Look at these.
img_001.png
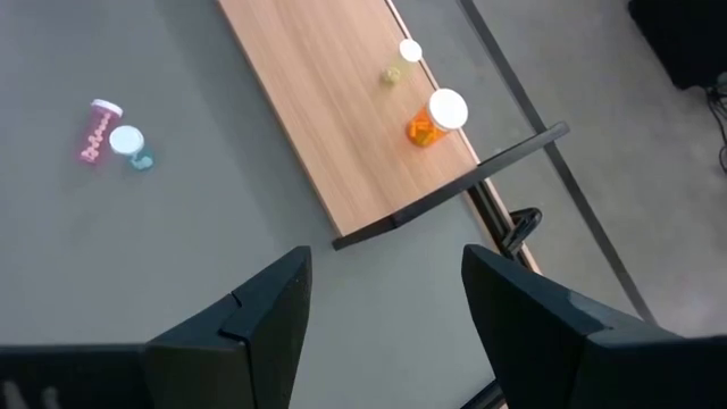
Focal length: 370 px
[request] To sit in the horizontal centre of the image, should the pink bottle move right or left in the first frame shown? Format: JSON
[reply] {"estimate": "right"}
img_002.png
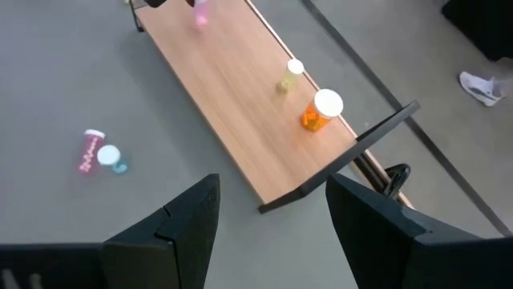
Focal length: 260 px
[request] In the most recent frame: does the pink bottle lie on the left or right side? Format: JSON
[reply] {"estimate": "left"}
